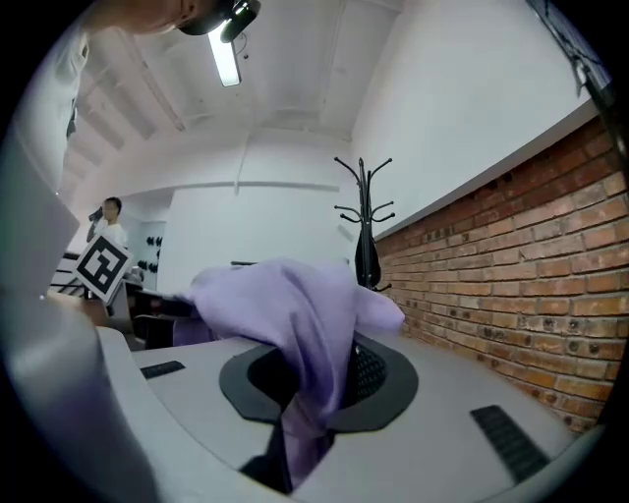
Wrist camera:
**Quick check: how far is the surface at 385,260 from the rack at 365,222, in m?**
0.71

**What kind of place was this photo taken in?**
It was taken indoors, in a room with white walls and a stretch of exposed brick.

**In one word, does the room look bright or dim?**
Bright

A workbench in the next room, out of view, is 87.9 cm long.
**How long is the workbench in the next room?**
The workbench is 87.9 cm long.

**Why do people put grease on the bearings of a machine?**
Grease reduces friction and wear, so the parts turn smoothly and last longer.

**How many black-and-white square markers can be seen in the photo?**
Just one

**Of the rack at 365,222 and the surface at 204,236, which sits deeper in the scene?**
surface at 204,236

